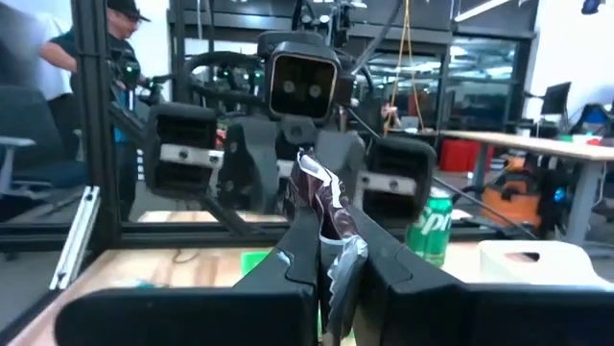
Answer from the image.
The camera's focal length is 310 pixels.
<question>Identify whichever of the spot at pixel (449, 102) and the spot at pixel (337, 60) lies farther from the camera.</question>
<answer>In terms of distance to the camera, between the spot at pixel (449, 102) and the spot at pixel (337, 60) the larger belongs to the spot at pixel (449, 102).</answer>
<question>So how far is the spot at pixel (39, 276) from the spot at pixel (92, 168)? I need it in cm. Round it.</question>
<answer>The vector from the spot at pixel (39, 276) to the spot at pixel (92, 168) has a length of 16 cm.</answer>
<question>What distance separates the spot at pixel (403, 159) from the spot at pixel (119, 301)? I need it in cm. Round it.</question>
<answer>A straight line from the spot at pixel (403, 159) to the spot at pixel (119, 301) would be 19 cm long.</answer>
<question>nearer the camera? the spot at pixel (39, 276) or the spot at pixel (403, 159)</question>
<answer>Looking at the spot at pixel (39, 276) and the spot at pixel (403, 159), the camera sits closer to the spot at pixel (403, 159).</answer>
<question>Where along the depth axis is the spot at pixel (119, 301), counting from the camera? I need it in cm. Round it.</question>
<answer>Along the camera's viewing axis, the spot at pixel (119, 301) is 3 cm out.</answer>
